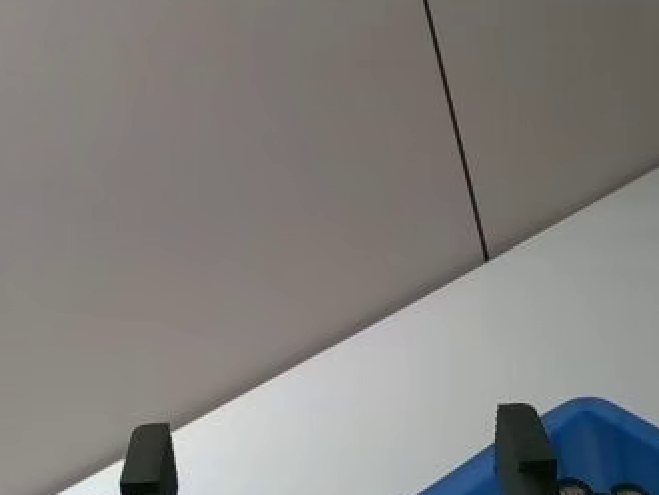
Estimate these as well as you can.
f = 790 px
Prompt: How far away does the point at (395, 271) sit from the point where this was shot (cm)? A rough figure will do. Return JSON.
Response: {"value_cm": 63}

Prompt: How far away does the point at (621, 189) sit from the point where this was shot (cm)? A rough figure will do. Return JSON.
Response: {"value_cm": 71}

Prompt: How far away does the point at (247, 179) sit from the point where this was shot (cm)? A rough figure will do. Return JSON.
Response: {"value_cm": 55}

